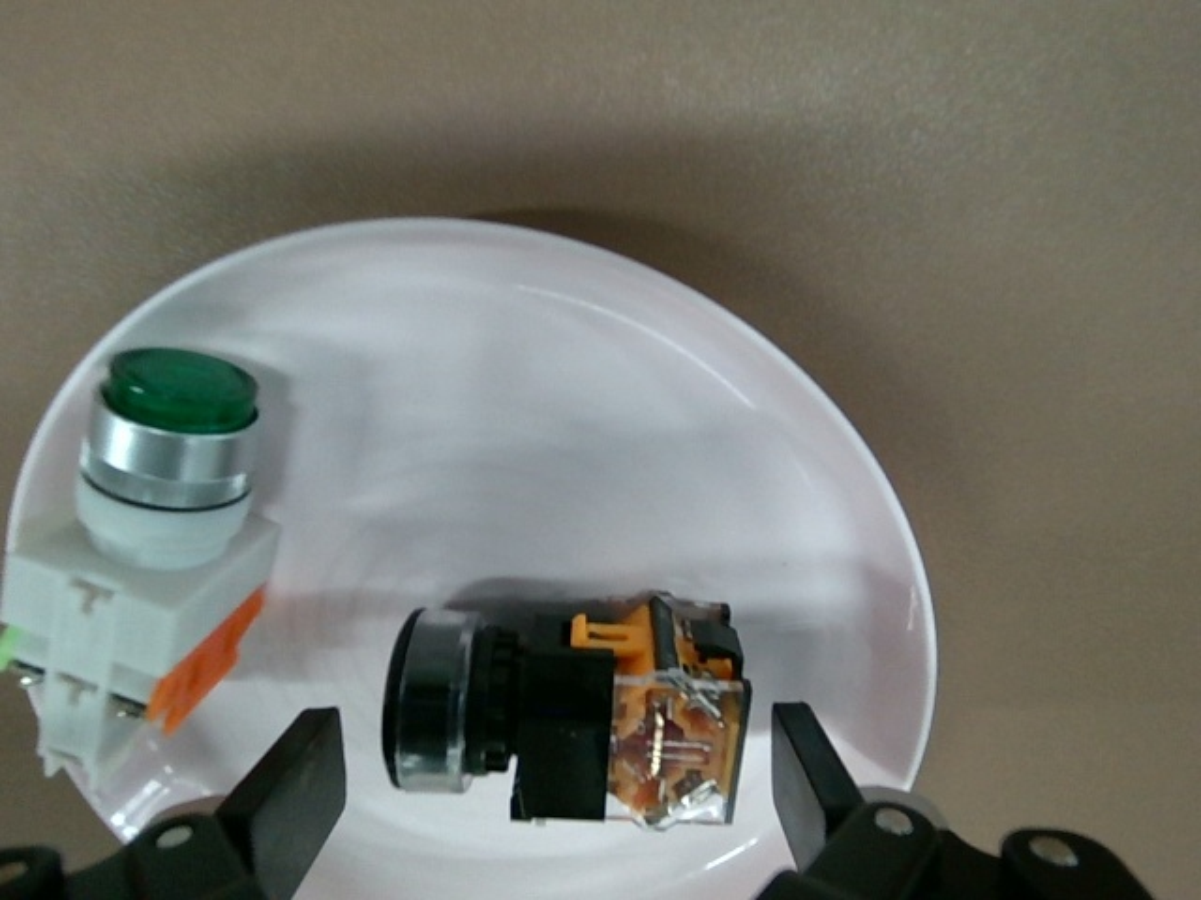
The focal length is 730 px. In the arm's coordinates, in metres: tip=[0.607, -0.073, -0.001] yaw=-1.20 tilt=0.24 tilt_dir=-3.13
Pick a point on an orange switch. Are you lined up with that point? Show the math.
Orange switch: pixel (573, 711)
Spot straight below the gripper: (556, 717)
Offset right in the picture ≈ 0.007 m
Offset up in the picture ≈ 0.022 m
Picture right, in the arm's axes = (cos(yaw), sin(yaw)) = (cos(-1.20), sin(-1.20)) = (0.362, -0.932)
Picture up, in the arm's axes = (-sin(yaw), cos(yaw)) = (0.932, 0.362)
Move = offset right * picture right + offset up * picture up = 0.007 * (0.362, -0.932) + 0.022 * (0.932, 0.362) = (0.023, 0.001) m
New position = tip + move = (0.607, -0.073) + (0.023, 0.001) = (0.630, -0.072) m
Length of the move = sqrt(0.023^2 + 0.001^2) = 0.023 m
Lined up (within 0.02 m)? 0.023 >= 0.02, so no
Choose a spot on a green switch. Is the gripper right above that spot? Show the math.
Green switch: pixel (158, 509)
Spot straight below the gripper: (556, 717)
Offset right in the picture ≈ -0.062 m
Offset up in the picture ≈ 0.062 m
Picture right, in the arm's axes = (cos(yaw), sin(yaw)) = (cos(-1.20), sin(-1.20)) = (0.362, -0.932)
Picture up, in the arm's axes = (-sin(yaw), cos(yaw)) = (0.932, 0.362)
Move = offset right * picture right + offset up * picture up = -0.062 * (0.362, -0.932) + 0.062 * (0.932, 0.362) = (0.035, 0.080) m
New position = tip + move = (0.607, -0.073) + (0.035, 0.080) = (0.642, 0.007) m
Length of the move = sqrt(0.035^2 + 0.080^2) = 0.087 m
Lined up (within 0.02 m)? 0.087 >= 0.02, so no
